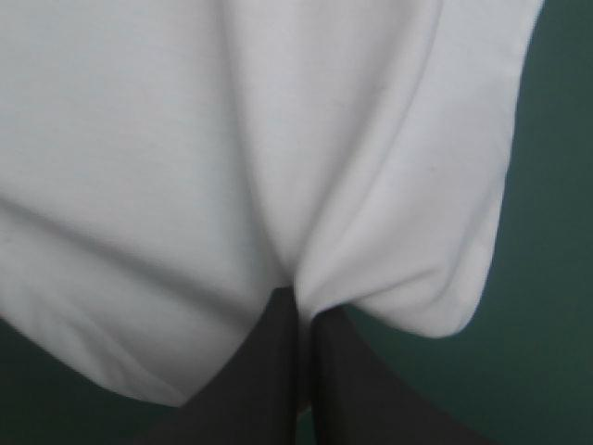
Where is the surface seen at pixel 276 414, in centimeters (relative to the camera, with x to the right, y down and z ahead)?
(-0.3, 3.1, 6.6)

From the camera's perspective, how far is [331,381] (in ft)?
0.257

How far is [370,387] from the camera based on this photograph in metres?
0.074

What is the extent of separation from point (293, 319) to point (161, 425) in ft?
0.139

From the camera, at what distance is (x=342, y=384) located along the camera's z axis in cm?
7.6

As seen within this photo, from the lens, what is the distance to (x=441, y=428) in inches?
2.46

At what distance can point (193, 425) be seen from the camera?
6.3cm

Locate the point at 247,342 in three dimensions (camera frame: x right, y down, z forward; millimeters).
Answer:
(-9, 28, 90)

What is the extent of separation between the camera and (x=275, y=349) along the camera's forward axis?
88 mm

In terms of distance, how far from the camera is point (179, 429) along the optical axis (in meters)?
0.062

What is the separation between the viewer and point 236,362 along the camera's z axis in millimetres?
84

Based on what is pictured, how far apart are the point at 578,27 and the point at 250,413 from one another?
257 mm

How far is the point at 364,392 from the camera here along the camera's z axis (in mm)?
73

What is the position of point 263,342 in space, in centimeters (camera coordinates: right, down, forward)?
(-0.6, 2.8, 9.0)
